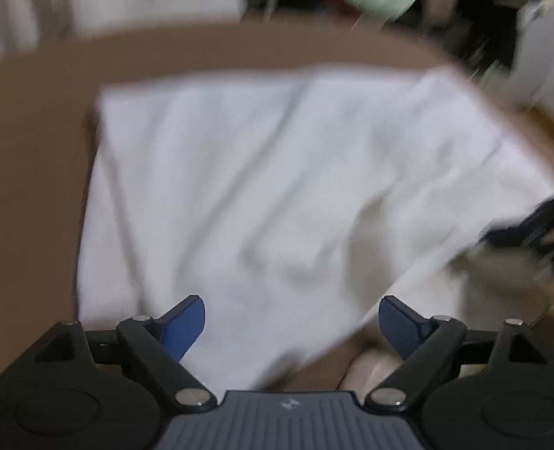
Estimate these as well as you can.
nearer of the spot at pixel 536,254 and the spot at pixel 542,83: The spot at pixel 536,254.
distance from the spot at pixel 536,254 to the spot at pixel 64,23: 91.7 cm.
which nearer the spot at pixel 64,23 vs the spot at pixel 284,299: The spot at pixel 284,299.
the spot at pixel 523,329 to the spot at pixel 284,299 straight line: 14.6 cm.
